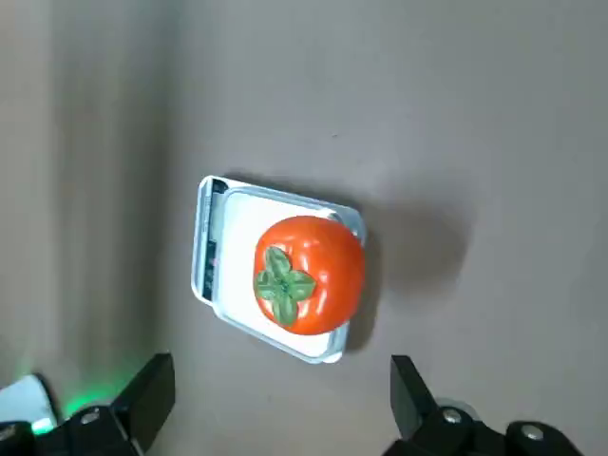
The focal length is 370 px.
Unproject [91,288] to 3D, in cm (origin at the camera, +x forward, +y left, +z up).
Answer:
(60.5, 35.3, -9.7)

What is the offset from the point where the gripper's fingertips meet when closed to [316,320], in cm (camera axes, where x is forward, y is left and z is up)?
(9.3, -1.6, -0.7)

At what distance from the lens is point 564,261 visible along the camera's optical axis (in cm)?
24.5

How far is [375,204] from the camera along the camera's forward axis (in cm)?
31.4

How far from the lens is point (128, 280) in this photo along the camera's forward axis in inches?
21.30

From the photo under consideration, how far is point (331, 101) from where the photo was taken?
1.068ft

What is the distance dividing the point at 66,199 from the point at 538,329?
680 millimetres

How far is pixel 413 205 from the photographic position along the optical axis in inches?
11.66

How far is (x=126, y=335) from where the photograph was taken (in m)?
0.56

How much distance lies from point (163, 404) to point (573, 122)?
0.28m

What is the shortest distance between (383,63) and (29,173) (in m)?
0.70

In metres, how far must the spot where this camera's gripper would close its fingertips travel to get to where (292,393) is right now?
0.27

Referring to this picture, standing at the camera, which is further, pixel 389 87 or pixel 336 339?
pixel 336 339

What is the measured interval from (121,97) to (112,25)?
9.5 centimetres

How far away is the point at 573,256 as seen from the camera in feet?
0.79

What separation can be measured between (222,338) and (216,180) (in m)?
0.19

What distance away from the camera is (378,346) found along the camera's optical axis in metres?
0.33

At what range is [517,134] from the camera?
251mm

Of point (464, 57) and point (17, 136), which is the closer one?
point (464, 57)

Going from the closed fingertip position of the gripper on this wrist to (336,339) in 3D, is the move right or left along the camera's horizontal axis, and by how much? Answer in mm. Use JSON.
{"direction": "right", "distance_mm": 36}

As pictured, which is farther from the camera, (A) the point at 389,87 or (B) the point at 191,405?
(B) the point at 191,405

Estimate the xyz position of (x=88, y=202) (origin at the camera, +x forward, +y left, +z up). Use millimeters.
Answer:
(578, 342, 42)

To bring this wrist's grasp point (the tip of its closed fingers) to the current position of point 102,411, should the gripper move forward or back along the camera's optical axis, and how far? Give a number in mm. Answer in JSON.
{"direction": "back", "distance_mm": 57}

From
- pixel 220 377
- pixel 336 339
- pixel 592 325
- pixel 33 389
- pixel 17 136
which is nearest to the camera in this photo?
pixel 592 325

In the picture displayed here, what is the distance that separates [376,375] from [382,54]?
0.910 feet

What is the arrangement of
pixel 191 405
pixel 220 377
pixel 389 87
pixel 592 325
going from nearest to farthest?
pixel 592 325, pixel 389 87, pixel 220 377, pixel 191 405

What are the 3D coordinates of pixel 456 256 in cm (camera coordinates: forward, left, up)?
(28.3, -11.7, -2.1)
